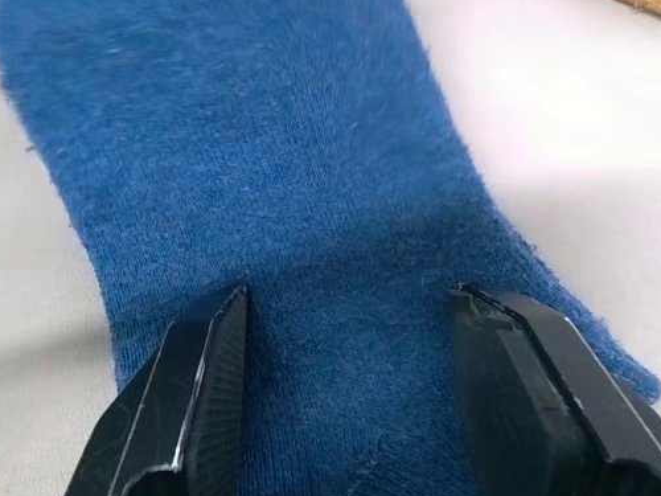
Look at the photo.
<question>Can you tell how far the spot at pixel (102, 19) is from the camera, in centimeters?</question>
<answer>I'd estimate 10.8 centimeters.</answer>
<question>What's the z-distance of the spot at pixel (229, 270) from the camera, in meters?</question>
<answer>Looks like 0.096 meters.</answer>
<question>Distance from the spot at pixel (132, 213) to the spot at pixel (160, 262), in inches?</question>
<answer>I'd say 0.4 inches.</answer>
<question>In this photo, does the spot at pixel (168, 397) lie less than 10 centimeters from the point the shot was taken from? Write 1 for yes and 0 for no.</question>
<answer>1</answer>
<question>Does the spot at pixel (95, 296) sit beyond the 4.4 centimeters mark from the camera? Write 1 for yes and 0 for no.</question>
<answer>1</answer>
